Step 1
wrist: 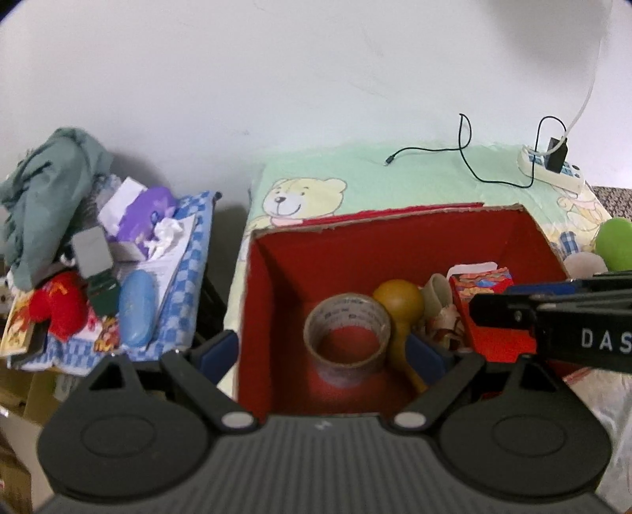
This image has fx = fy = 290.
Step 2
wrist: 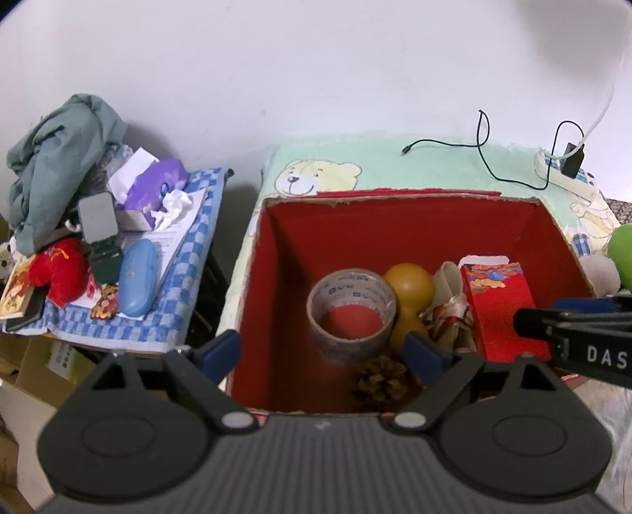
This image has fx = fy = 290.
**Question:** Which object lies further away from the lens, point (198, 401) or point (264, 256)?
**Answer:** point (264, 256)

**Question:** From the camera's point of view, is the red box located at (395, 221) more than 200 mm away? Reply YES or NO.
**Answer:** YES

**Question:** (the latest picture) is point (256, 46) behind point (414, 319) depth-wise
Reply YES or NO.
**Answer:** YES

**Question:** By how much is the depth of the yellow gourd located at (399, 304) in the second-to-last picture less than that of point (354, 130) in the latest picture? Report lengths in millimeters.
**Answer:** 293 mm

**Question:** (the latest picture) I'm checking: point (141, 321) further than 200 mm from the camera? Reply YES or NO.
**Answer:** YES

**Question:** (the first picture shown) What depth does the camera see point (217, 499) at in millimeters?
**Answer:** 35 mm

